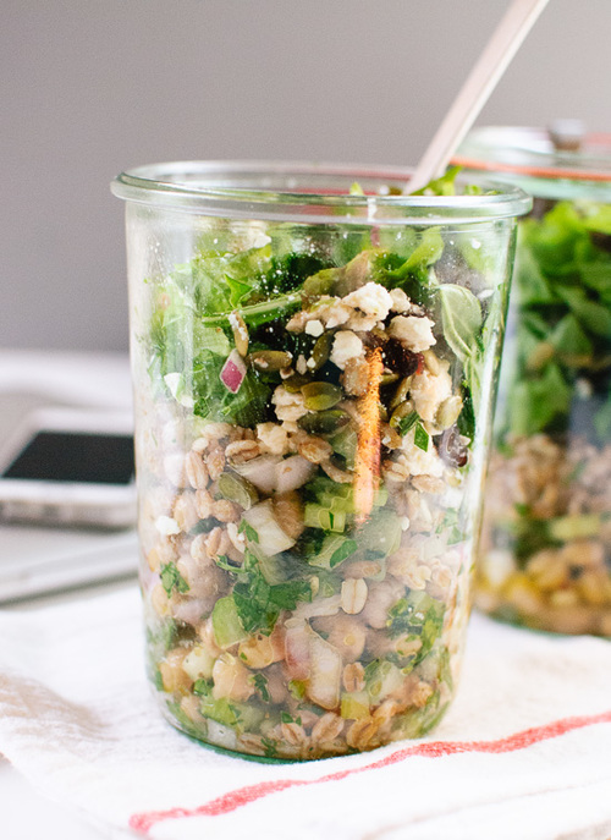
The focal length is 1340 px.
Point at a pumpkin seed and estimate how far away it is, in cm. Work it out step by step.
Position in the image: (324, 421)
Edges: (298, 424), (348, 417)
Size in the image = √((348 − 298)² + (424 − 417)²) = 50 px
Physical size ≈ 1.3 cm
Depth = focal length × physical size / size in the image = 1340 × 1.3 / 50 = 34.8 cm
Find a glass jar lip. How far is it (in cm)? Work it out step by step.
Position in the image: (309, 201)
Edges: (115, 182), (529, 204)
Size in the image = √((529 − 115)² + (204 − 182)²) = 415 px
Physical size ≈ 10.9 cm
Depth = focal length × physical size / size in the image = 1340 × 10.9 / 415 = 35.2 cm
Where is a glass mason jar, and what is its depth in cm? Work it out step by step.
Position in the image: (308, 442)
Edges: (303, 755), (318, 168)
Size in the image = √((318 − 303)² + (755 − 168)²) = 587 px
Physical size ≈ 15.6 cm
Depth = focal length × physical size / size in the image = 1340 × 15.6 / 587 = 35.6 cm
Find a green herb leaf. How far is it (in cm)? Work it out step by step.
Position in the image: (460, 319)
Edges: (452, 284), (467, 358)
Size in the image = √((467 − 452)² + (358 − 284)²) = 76 px
Physical size ≈ 2.0 cm
Depth = focal length × physical size / size in the image = 1340 × 2.0 / 76 = 35.3 cm
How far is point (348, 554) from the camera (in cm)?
35.2
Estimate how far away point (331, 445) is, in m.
0.35
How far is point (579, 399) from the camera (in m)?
0.46
